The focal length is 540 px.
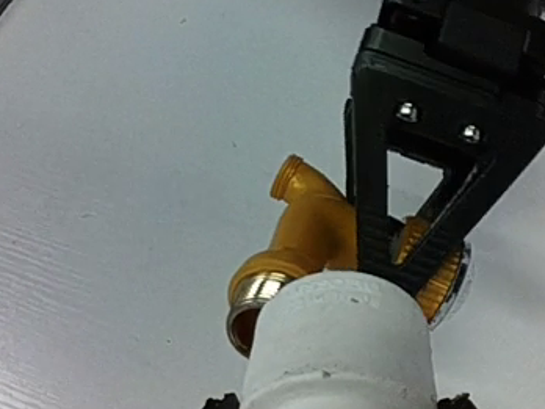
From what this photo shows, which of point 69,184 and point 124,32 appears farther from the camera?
point 124,32

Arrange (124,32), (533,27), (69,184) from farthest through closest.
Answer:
(124,32), (69,184), (533,27)

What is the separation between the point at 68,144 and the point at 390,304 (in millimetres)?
303

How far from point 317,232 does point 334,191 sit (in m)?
0.030

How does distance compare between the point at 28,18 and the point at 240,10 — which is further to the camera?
the point at 240,10

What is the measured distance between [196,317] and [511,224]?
0.860 feet

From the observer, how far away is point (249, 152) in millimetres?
382

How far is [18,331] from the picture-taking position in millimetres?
295

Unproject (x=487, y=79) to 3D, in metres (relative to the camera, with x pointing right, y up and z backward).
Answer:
(0.067, 0.039, -0.156)

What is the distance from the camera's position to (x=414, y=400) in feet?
0.274

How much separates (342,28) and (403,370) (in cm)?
41.4

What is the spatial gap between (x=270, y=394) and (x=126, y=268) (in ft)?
0.847

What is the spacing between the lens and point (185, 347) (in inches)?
12.48

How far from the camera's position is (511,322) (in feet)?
1.230

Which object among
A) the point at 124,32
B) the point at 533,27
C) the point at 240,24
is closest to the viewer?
the point at 533,27

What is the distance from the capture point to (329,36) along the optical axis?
45.0 cm

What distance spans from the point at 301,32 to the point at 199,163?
158 mm

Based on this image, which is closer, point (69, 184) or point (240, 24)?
point (69, 184)

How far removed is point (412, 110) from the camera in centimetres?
16.1

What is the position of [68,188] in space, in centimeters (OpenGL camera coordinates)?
(-13.4, 0.8, -33.8)

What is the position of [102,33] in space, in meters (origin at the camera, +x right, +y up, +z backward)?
(-0.135, 0.129, -0.393)

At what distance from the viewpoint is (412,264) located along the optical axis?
0.171m

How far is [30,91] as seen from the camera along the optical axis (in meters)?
0.358
